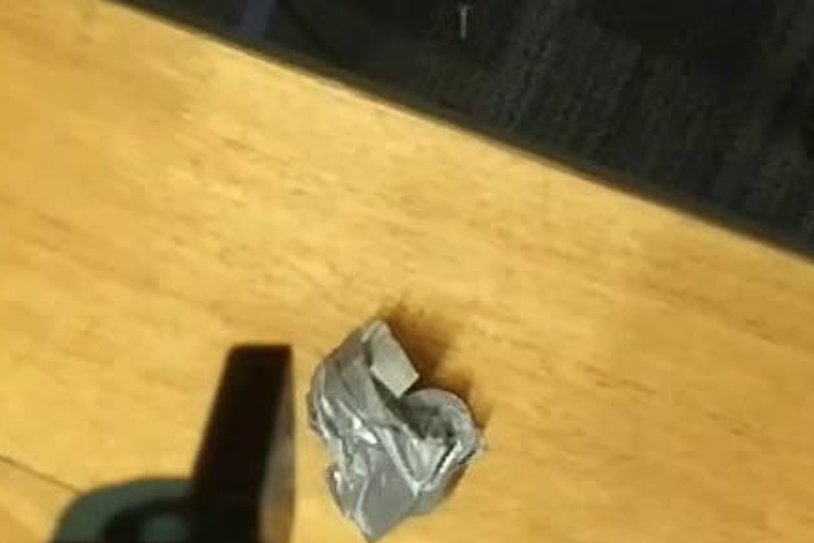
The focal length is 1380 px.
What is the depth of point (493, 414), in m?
0.370
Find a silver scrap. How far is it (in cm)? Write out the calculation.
Pixel: (405, 436)
Endpoints: (316, 371), (442, 498)
Span in pixels = sqrt((442 - 316)^2 + (498 - 371)^2) = 179 px
Physical span ≈ 4.8 cm
Distance = focal length * physical span / span in pixels = 1380 * 4.8 / 179 = 37.0 cm
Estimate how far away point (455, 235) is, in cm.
36.7
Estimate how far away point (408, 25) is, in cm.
135.7
